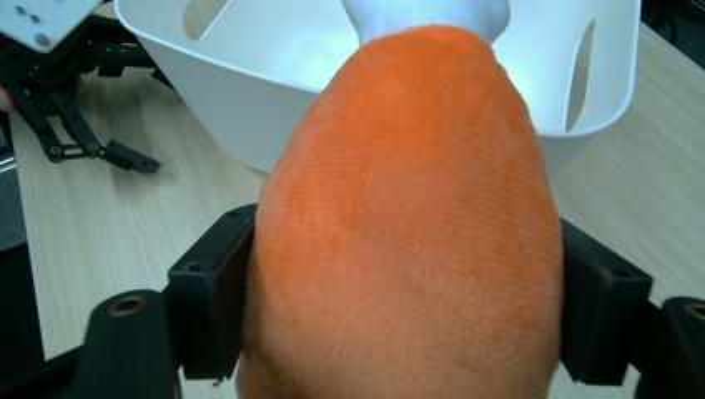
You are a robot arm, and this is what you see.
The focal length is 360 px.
1. camera to point (647, 318) distance pls
6.3 cm
2. From where this photo was taken, how far away is the plush toy at (408, 233)?
5.8 cm
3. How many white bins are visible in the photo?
One white bin.
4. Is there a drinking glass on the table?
No, there is not.
5. Estimate the distance that separates point (112, 271) and the plush toy at (408, 233).
30.2 cm
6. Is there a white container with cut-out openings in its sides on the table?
Yes, a white container with cut-out openings stands on the table.
